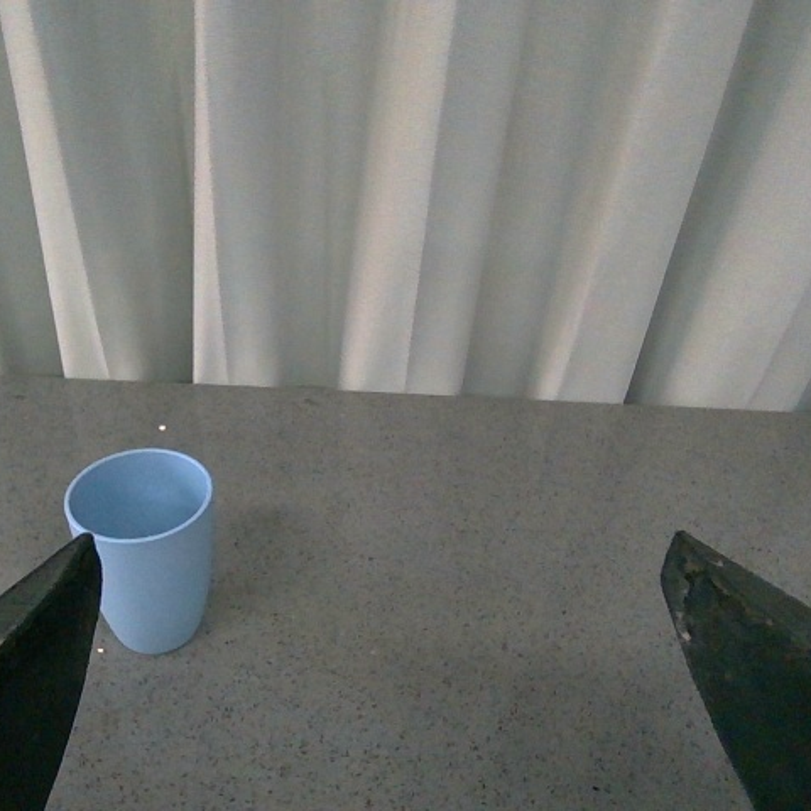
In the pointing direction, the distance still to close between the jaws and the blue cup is eighteen centimetres.
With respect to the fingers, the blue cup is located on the left.
